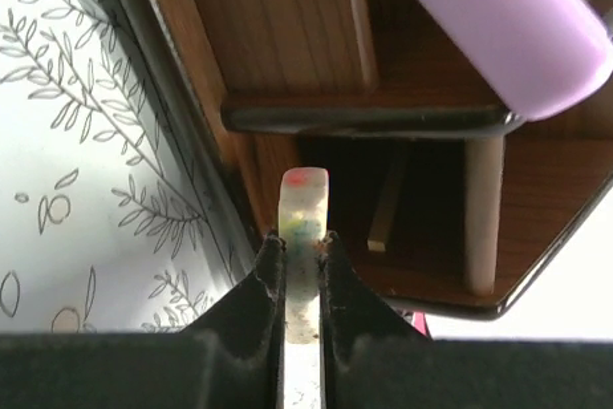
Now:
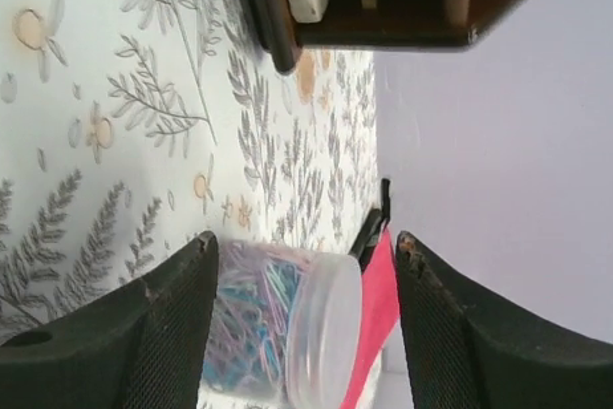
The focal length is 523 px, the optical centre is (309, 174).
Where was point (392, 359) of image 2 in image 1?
out of view
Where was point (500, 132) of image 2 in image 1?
hidden
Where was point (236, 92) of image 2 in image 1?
hidden
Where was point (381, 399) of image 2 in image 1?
out of view
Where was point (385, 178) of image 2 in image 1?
hidden
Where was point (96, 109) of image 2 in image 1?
hidden
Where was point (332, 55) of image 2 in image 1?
hidden
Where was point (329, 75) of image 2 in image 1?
hidden
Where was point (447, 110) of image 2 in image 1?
hidden
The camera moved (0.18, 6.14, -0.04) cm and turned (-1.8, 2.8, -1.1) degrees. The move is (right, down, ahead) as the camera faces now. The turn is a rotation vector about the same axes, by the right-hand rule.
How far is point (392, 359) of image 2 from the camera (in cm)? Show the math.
Match in image 1: out of view, so can't triangulate
Depth by eye: about 71.4 cm
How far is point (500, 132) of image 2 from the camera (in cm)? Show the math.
Match in image 1: hidden, so can't triangulate
Depth by eye: about 51.1 cm
